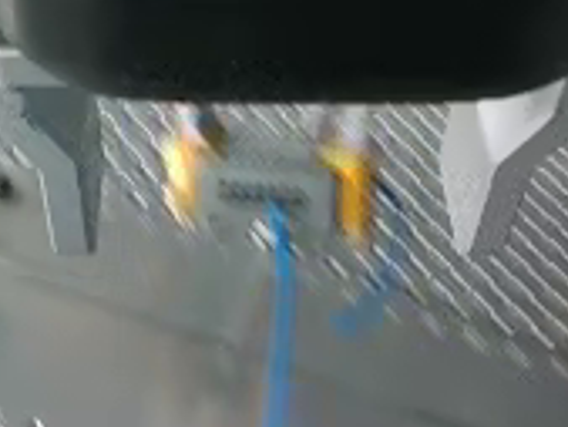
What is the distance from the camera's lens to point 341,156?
334 mm

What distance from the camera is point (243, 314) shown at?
1.482 feet

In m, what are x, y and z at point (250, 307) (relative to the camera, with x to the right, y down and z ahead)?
(-0.015, 0.042, 0.455)

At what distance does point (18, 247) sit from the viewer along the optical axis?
441mm

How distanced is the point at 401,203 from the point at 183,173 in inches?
8.50

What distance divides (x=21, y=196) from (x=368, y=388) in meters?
0.177

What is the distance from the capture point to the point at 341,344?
456mm

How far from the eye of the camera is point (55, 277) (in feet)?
1.424

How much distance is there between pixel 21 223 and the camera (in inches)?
17.76

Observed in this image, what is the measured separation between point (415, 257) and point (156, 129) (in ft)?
0.483

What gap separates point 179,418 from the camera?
0.401m

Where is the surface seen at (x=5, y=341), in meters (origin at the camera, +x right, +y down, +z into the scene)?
(-0.111, 0.051, 0.402)

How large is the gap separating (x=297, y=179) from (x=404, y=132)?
0.878 ft

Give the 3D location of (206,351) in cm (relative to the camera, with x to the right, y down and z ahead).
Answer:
(-3.2, 5.8, 42.9)

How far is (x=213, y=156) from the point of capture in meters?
0.337

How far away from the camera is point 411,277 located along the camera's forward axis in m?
0.501
